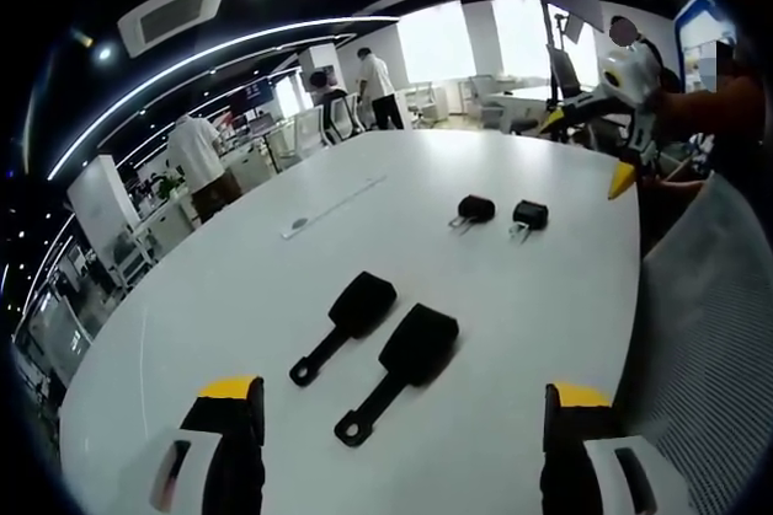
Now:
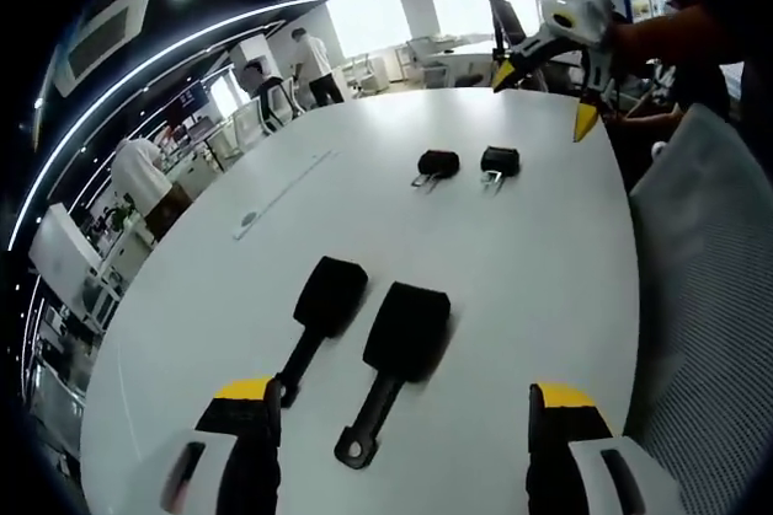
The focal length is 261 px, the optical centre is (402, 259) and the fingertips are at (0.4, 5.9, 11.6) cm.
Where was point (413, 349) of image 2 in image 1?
[420, 359]
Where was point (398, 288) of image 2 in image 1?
[419, 308]
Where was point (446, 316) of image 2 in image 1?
[453, 337]
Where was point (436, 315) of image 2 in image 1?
[445, 335]
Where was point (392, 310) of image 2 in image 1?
[409, 326]
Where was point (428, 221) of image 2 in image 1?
[458, 258]
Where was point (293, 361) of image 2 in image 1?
[319, 350]
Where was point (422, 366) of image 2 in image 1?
[426, 374]
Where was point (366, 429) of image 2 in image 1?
[367, 415]
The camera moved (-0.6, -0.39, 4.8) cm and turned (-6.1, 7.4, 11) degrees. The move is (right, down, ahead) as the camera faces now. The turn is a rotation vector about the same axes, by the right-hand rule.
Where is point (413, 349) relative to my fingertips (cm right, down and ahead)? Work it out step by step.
Same point in image 1: (420, 359)
Lens distortion: too large to triangulate
Estimated depth ≈ 18.5 cm
Right of the camera ≈ 0.8 cm
Down from the camera ≈ 6.7 cm
From the fingertips = (right, down, depth) - fingertips = (0.8, 6.7, 18.5) - (0.4, 5.9, 11.6) = (0.4, 0.8, 6.9) cm
Between the fingers? no
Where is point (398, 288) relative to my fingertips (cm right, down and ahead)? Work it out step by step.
Same point in image 1: (419, 308)
Lens distortion: too large to triangulate
Estimated depth ≈ 21.3 cm
Right of the camera = (x - centre x) * depth / focal length = (398 - 402) * 21.3 / 261 = -0.3 cm
Down from the camera = (y - centre y) * depth / focal length = (288 - 259) * 21.3 / 261 = 2.4 cm
From the fingertips = (right, down, depth) - fingertips = (-0.3, 2.4, 21.3) - (0.4, 5.9, 11.6) = (-0.7, -3.5, 9.7) cm
Between the fingers? no
